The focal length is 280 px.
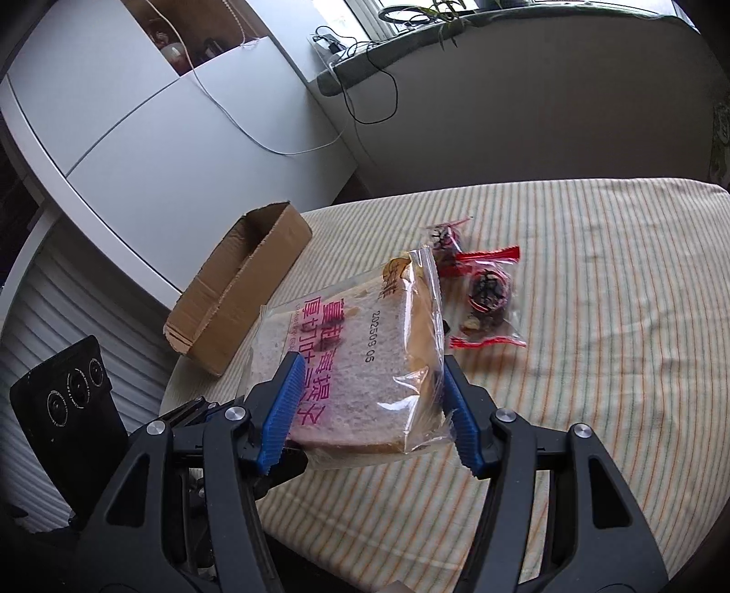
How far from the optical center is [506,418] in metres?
0.07

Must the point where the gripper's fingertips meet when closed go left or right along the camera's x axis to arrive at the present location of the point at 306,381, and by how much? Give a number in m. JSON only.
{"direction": "left", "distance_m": 0.028}

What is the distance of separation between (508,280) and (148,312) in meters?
0.66

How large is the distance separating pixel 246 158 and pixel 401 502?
649mm

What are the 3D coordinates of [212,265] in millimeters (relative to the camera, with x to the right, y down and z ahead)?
(-274, -41, 446)

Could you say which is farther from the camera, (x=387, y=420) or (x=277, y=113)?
(x=277, y=113)

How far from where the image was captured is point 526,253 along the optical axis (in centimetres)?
21.8

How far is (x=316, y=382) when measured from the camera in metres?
0.12

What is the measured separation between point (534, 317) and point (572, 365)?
4.9 cm

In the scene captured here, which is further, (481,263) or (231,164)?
(231,164)

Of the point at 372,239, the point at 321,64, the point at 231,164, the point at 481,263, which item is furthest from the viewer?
the point at 321,64

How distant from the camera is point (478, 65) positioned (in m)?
0.43

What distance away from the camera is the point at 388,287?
12.6cm

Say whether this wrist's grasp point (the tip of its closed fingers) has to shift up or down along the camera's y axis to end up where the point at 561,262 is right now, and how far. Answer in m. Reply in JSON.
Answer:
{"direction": "up", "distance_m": 0.058}

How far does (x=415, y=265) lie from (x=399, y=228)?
20.9 centimetres

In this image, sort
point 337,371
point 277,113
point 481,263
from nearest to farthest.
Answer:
point 337,371, point 481,263, point 277,113

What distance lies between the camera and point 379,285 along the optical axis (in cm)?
13.0

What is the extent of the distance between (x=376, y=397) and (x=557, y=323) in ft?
0.50

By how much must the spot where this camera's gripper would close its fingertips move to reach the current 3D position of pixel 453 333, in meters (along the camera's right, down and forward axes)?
(0.067, -0.001, 0.083)

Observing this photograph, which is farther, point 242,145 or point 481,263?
point 242,145

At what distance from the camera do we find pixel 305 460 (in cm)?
10.4

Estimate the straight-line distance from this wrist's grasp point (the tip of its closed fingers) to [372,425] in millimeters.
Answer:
38

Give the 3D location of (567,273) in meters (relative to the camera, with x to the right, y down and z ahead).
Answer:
(0.163, -0.012, 0.186)

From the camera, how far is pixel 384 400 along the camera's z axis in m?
0.10

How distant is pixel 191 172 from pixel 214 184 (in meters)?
0.06

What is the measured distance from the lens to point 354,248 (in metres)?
0.34

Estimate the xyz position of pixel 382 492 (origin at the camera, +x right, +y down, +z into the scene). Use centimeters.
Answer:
(1.1, 14.1, 15.7)
